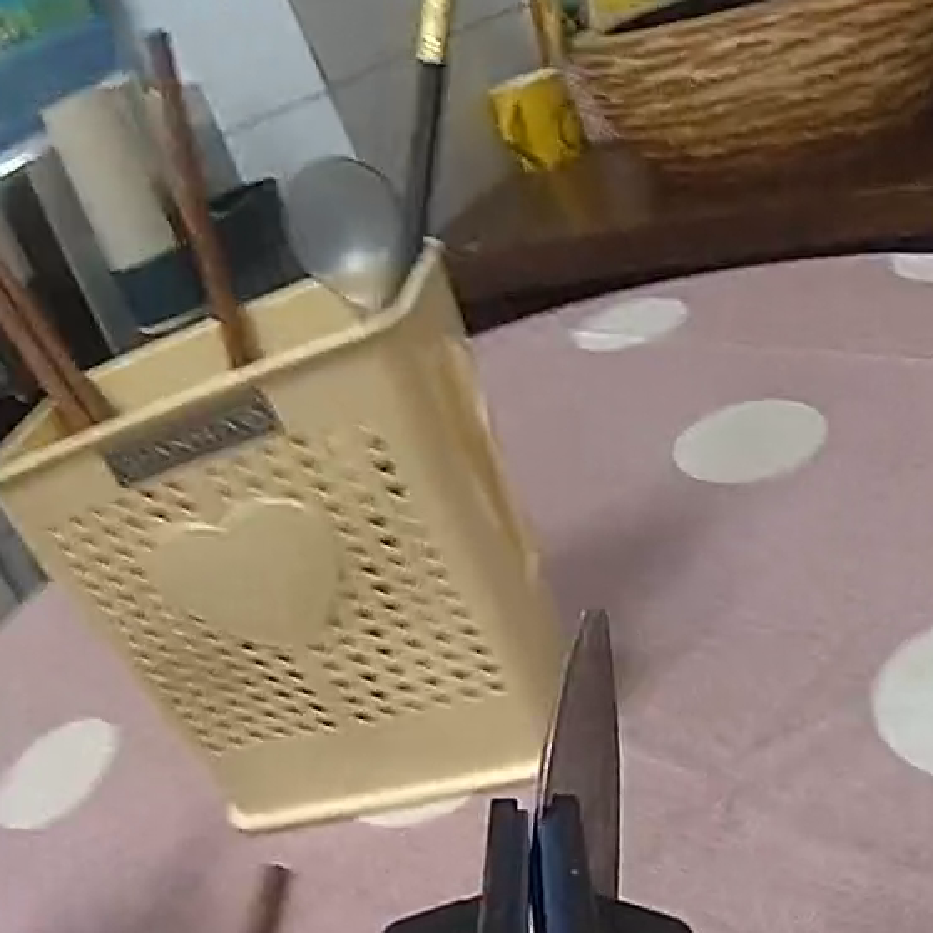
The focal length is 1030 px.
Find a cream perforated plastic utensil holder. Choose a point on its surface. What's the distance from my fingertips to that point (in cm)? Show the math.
Where the fingertips would meet: at (535, 852), depth: about 12.9 cm
Cream perforated plastic utensil holder: at (301, 545), depth: about 27.4 cm
Forward = object depth - fingertip depth = 27.4 - 12.9 = 14.5 cm
Right of the fingertips: about -6.2 cm
Down from the fingertips: about -4.3 cm
Straight-line distance = sqrt(forward^2 + right^2 + down^2) = sqrt(14.5^2 + (-6.2)^2 + (-4.3)^2) = 16.3 cm
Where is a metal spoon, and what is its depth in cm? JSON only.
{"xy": [348, 228], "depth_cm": 27.7}
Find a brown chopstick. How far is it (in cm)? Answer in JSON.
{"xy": [209, 273], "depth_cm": 29.4}
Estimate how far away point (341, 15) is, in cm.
90.7
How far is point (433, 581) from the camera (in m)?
0.280
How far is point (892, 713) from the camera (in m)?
0.288
